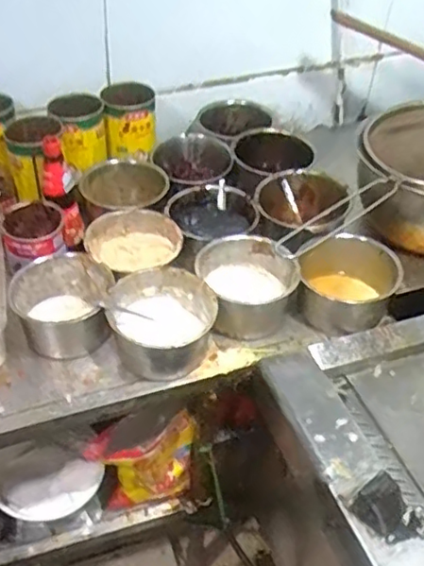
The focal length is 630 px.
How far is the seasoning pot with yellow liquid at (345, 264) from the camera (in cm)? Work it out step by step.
Edges: (300, 283), (402, 283)
Physical size ≈ 15.7 cm
Apparent size = 402 − 300 = 102 px
Depth = focal length × physical size ÷ apparent size = 630 × 15.7 ÷ 102 = 97.0 cm
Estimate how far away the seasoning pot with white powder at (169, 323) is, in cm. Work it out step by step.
Edges: (162, 266), (161, 381)
Physical size ≈ 16.7 cm
Apparent size = √((162 − 161)² + (381 − 266)²) = 115 px
Depth = focal length × physical size ÷ apparent size = 630 × 16.7 ÷ 115 = 91.5 cm
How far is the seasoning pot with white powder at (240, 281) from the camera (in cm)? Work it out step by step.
Edges: (194, 272), (300, 272)
Physical size ≈ 16.4 cm
Apparent size = 300 − 194 = 106 px
Depth = focal length × physical size ÷ apparent size = 630 × 16.4 ÷ 106 = 97.5 cm
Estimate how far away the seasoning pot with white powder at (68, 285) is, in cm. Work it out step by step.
Edges: (63, 252), (63, 360)
Physical size ≈ 16.5 cm
Apparent size = 360 − 252 = 108 px
Depth = focal length × physical size ÷ apparent size = 630 × 16.5 ÷ 108 = 96.2 cm
